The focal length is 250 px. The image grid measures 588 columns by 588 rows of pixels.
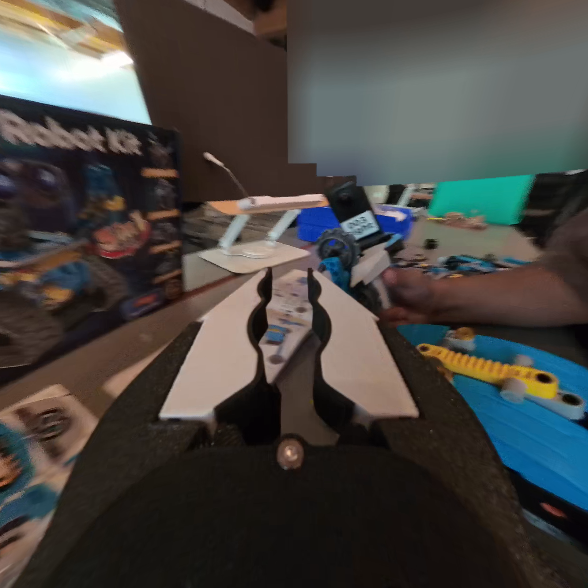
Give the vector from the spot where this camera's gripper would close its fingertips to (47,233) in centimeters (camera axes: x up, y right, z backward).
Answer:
(3.7, -20.8, -5.6)

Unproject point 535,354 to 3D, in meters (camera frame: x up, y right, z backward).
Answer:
(-0.031, 0.125, -0.128)

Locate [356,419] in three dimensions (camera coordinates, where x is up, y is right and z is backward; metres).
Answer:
(-0.033, 0.017, -0.065)

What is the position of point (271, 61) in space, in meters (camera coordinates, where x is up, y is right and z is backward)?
(0.439, -0.042, -0.465)

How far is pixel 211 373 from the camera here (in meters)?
0.073

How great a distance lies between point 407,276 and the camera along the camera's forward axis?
0.279 meters

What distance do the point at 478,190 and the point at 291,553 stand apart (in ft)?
5.360

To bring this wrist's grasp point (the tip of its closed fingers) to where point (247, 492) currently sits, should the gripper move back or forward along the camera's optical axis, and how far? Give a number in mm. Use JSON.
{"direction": "back", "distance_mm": 107}

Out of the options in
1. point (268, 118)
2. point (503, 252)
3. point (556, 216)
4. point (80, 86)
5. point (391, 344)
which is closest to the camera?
point (391, 344)

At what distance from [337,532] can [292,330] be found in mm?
248

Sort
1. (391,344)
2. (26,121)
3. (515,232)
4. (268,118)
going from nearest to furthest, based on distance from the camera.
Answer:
(391,344) → (26,121) → (268,118) → (515,232)

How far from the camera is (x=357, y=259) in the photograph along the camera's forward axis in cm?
20.6

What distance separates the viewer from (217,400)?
2.59 inches

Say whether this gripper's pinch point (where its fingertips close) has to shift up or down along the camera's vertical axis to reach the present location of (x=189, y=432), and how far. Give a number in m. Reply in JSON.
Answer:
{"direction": "down", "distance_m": 0.047}

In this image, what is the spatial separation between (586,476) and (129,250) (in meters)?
0.371

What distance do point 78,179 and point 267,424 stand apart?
266 mm

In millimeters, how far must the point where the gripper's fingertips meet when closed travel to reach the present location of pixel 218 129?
356

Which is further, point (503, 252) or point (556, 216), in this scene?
point (556, 216)

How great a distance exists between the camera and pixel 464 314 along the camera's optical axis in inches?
13.36

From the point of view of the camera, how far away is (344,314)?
0.097m

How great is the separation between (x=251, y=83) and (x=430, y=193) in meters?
3.129

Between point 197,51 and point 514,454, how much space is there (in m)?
0.550

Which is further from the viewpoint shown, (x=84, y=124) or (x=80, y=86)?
(x=80, y=86)

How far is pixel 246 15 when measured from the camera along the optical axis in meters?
3.970

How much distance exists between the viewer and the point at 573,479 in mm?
93

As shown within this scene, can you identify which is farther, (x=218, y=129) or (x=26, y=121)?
(x=218, y=129)

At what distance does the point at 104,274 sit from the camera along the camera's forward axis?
264 millimetres
